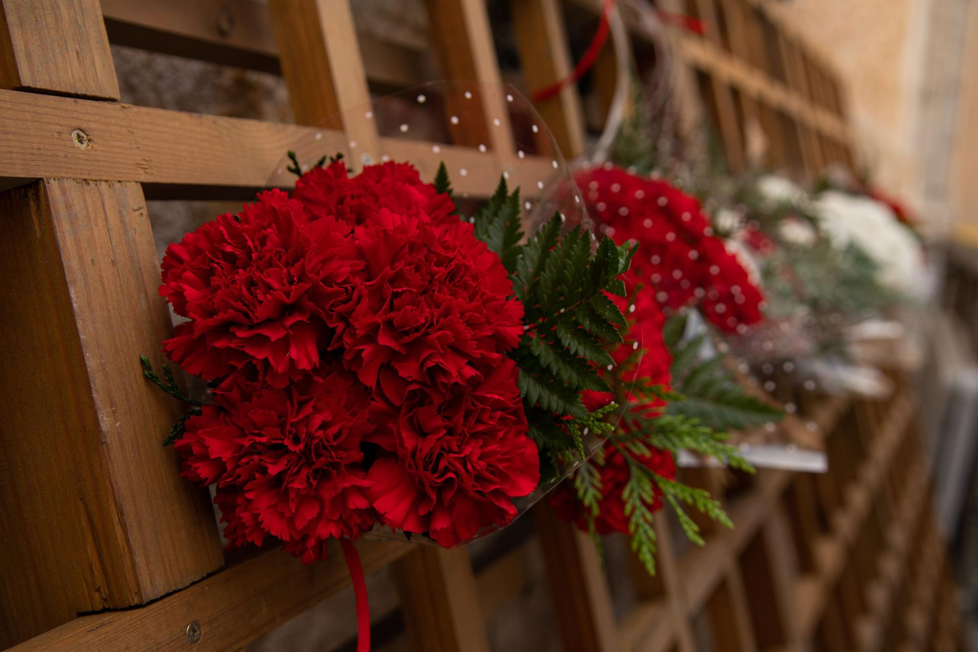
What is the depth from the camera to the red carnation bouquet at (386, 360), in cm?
40.2
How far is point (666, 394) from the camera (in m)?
0.636
